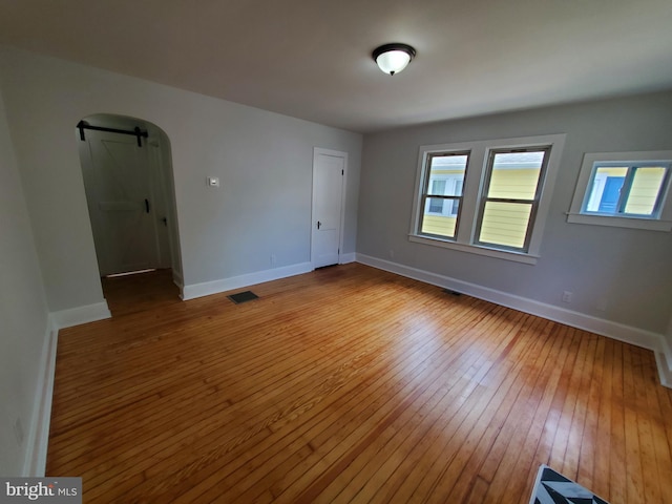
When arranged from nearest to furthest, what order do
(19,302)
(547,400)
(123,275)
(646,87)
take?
(19,302)
(547,400)
(646,87)
(123,275)

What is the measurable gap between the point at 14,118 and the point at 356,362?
3665 mm

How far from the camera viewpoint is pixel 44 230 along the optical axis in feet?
8.17

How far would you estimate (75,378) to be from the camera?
203cm

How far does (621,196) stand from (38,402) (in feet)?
17.4

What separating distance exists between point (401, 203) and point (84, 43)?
4.20 m

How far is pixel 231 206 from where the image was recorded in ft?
12.0

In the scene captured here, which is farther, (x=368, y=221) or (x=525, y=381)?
(x=368, y=221)

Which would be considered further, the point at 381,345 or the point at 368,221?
the point at 368,221

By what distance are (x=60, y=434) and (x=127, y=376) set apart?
0.51 metres

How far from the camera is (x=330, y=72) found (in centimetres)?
239

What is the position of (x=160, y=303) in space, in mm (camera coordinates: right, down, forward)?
(-2240, 662, 3301)

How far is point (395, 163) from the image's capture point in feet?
15.4

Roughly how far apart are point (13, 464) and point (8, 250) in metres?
1.28

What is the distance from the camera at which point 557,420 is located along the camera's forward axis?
185 centimetres

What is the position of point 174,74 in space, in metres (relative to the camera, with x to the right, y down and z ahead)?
(-1.59, -1.76, 2.56)

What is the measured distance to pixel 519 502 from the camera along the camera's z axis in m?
1.33

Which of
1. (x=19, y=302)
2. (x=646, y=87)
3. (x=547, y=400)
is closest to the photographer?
(x=19, y=302)

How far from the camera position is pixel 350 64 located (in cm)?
222

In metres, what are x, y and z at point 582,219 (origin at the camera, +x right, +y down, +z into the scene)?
(2.84, -0.37, 2.99)

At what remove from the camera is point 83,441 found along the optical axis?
1.54 meters

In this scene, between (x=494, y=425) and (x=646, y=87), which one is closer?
(x=494, y=425)

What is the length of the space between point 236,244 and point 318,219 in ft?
5.16
